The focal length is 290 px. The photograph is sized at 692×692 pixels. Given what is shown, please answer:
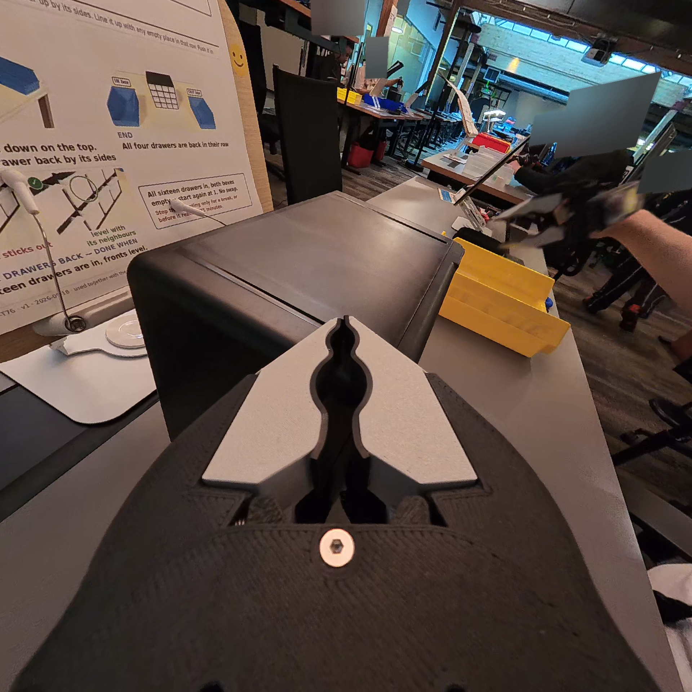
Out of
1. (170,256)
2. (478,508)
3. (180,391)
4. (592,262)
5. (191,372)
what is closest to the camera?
(478,508)

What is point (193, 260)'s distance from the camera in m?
0.166

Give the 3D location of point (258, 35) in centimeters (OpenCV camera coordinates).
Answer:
(-71.7, -254.3, 238.0)

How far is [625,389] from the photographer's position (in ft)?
6.397

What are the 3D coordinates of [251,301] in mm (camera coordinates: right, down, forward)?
(-50, -23, 153)

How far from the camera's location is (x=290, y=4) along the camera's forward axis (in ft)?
5.355

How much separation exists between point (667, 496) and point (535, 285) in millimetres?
1550

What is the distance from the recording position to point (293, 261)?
0.636 ft

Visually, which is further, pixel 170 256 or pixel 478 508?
pixel 170 256

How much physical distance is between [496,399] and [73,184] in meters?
0.552

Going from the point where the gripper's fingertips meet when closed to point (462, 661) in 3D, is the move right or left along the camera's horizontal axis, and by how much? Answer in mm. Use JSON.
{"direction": "right", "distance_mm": 16}

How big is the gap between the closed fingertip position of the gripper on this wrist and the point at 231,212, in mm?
250

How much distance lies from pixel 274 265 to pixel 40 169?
160 mm

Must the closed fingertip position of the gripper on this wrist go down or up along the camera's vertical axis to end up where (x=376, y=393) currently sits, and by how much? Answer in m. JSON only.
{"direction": "down", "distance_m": 0.029}

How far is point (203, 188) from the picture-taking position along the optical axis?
0.941 ft

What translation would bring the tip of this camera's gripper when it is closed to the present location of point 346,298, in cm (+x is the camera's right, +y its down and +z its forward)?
(0.1, -1.5, 2.6)

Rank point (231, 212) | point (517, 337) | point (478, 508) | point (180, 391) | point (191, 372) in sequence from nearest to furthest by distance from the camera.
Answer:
point (478, 508) < point (191, 372) < point (180, 391) < point (231, 212) < point (517, 337)

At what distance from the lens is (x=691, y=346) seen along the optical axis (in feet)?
8.116

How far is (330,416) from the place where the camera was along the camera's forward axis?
5.80 inches

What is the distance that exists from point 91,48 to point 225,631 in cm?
32.1

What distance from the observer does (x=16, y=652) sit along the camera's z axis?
0.183m

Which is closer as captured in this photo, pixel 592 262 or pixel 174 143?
pixel 174 143

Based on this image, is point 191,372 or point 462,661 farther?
point 191,372

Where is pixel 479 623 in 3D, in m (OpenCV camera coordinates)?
(0.019, 0.040, 0.042)

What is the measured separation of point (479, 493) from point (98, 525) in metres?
0.310

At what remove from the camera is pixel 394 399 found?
8.6cm

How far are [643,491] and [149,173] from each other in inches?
36.21
